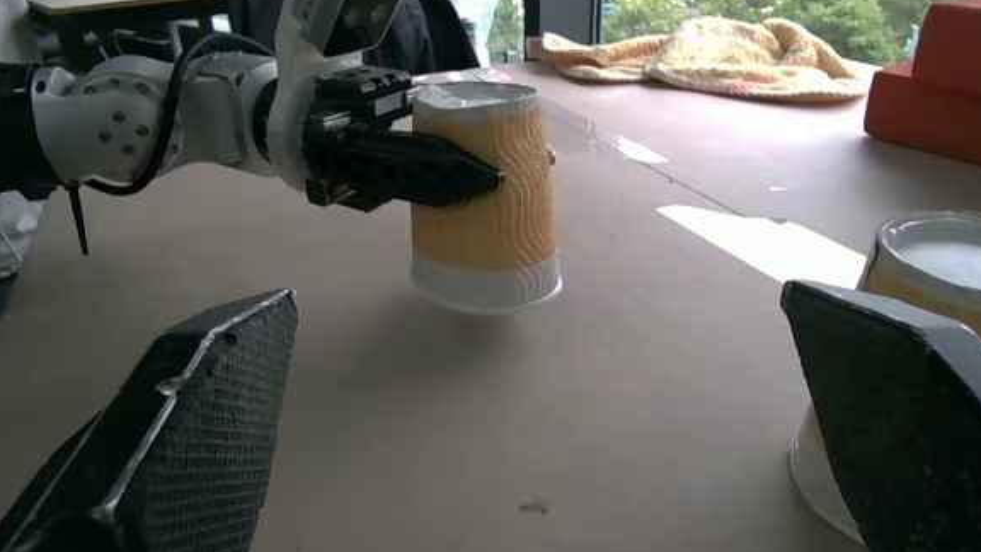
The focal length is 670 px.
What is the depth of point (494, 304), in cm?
28.9
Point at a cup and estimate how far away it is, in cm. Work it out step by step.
Pixel: (484, 258)
Opposite edges: (486, 82), (486, 314)
Size in pixels = 314 − 82 = 232 px
Real size ≈ 10.0 cm
Depth = focal length × real size / size in pixels = 670 × 10.0 / 232 = 28.9 cm
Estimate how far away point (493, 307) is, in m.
0.290
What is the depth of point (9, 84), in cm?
31.5
